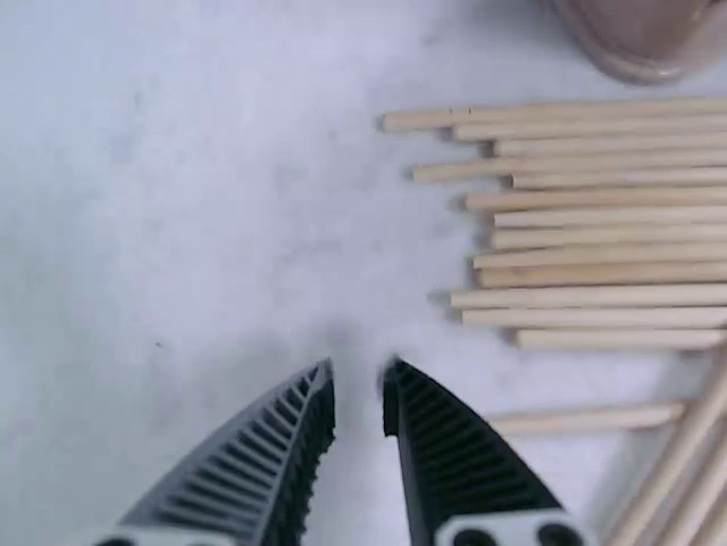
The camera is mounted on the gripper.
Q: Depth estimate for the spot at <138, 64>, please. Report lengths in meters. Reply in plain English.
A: From the viewpoint of this photo, the spot at <138, 64> is 0.151 m away.
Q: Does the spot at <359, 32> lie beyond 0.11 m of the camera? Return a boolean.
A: True
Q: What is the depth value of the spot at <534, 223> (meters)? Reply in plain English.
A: The distance from the camera to the spot at <534, 223> comes out to 0.133 m.
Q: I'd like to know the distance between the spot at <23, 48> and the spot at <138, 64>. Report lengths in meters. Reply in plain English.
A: The distance from the spot at <23, 48> to the spot at <138, 64> is 0.036 m.
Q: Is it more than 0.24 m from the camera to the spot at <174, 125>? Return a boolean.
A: False
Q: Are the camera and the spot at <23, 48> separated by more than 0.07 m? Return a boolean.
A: True
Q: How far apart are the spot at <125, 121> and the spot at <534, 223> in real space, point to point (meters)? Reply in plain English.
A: As the crow flies, the spot at <125, 121> to the spot at <534, 223> is 0.117 m.
